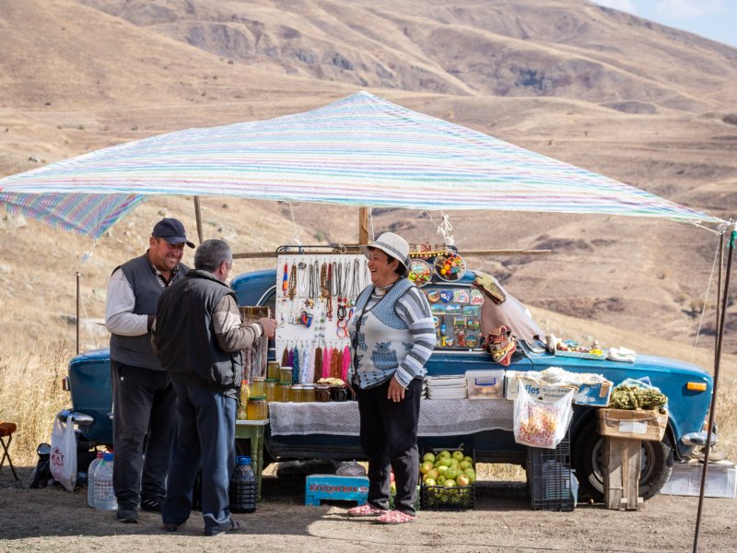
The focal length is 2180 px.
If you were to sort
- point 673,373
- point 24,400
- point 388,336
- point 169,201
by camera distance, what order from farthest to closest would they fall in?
point 169,201, point 24,400, point 673,373, point 388,336

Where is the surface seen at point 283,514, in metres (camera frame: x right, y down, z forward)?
(-0.59, 1.64, 15.01)

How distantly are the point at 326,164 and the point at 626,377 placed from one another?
2.71m

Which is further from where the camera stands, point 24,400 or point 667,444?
point 24,400

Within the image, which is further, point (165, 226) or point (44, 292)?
point (44, 292)

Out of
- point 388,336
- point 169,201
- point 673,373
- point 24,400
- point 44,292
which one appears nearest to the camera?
point 388,336

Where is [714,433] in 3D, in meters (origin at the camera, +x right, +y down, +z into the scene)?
(2.51, 1.14, 15.85)

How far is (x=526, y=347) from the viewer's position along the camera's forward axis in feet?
52.7

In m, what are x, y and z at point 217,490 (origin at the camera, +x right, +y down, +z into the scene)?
(-0.89, 1.26, 12.90)

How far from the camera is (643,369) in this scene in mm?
16011

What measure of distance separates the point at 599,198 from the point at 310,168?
6.93 feet

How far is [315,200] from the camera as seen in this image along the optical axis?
14.0 m

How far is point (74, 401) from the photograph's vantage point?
16107 mm

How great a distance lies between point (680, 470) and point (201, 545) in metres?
5.60

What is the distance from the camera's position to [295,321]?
1615 cm

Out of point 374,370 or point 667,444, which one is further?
point 667,444

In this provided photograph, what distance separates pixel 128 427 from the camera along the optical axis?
1375 centimetres

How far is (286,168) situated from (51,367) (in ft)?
26.2

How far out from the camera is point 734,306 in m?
77.3

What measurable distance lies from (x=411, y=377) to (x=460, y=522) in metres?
1.86

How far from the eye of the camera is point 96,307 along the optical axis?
146ft

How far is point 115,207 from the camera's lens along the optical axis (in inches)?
716

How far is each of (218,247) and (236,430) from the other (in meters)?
2.95
